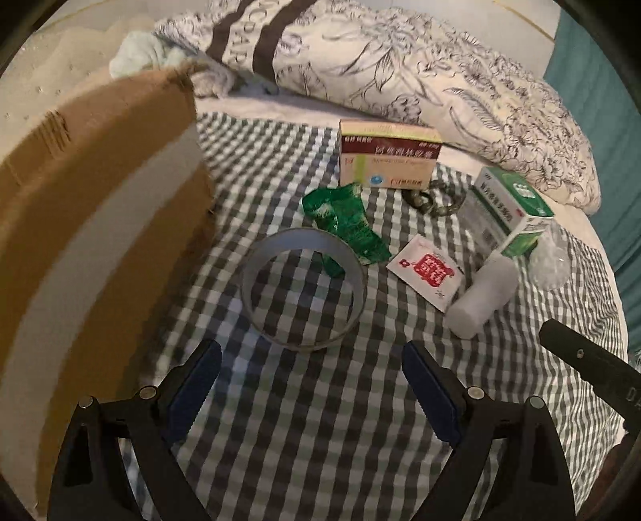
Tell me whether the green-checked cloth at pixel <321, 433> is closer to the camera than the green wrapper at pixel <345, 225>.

Yes.

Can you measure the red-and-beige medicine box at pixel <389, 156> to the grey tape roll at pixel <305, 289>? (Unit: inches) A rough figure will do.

Close to 6 in.

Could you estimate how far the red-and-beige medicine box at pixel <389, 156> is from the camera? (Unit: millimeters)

It's roughly 218 mm from the lens.

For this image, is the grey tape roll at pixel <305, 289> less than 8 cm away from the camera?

No.

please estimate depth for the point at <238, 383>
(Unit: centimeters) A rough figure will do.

15 cm, roughly.

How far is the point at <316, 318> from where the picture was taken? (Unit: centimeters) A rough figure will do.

Roughly 17 cm.

